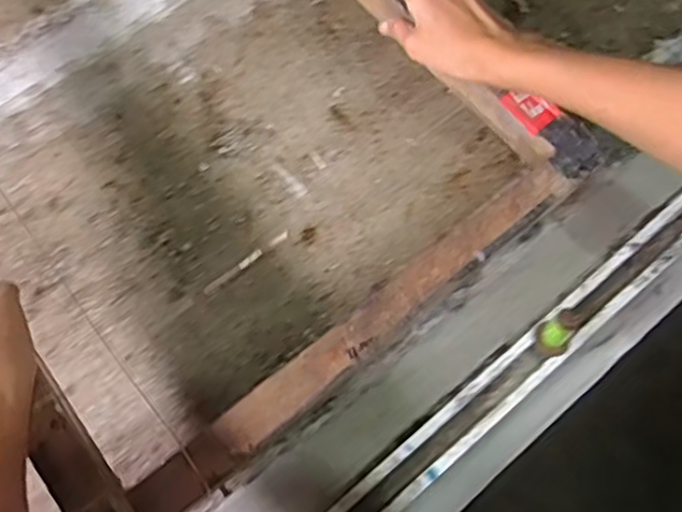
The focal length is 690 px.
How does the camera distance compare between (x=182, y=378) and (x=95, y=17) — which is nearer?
(x=182, y=378)

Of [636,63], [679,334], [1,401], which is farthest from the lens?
[679,334]

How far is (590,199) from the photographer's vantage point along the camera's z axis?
1.731 feet

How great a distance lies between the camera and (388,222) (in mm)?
525

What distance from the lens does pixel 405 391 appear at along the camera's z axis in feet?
1.555

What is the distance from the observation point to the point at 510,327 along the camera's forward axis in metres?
0.493

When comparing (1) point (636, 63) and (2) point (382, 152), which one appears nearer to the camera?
(1) point (636, 63)

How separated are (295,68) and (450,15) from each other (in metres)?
0.167

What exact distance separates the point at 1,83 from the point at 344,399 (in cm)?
41.1

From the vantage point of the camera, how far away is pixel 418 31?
0.482m

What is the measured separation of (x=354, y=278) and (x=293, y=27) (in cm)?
25.1

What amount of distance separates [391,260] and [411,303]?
0.276ft

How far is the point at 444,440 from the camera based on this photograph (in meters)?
0.433

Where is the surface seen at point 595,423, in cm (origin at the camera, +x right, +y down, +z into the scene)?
(45.6, 29.5, 130.6)

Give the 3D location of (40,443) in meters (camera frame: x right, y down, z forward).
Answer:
(-0.161, 0.099, 0.379)

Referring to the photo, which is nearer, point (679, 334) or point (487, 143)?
point (487, 143)

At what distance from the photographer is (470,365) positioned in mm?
481

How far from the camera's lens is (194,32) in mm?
609

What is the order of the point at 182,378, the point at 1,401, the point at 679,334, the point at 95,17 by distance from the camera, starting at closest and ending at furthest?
the point at 1,401
the point at 182,378
the point at 95,17
the point at 679,334

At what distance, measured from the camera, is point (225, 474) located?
0.389 metres

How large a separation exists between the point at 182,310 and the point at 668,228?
0.345m

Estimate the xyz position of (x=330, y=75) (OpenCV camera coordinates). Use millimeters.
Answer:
(-10, -156, 584)

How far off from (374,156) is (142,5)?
0.273 m
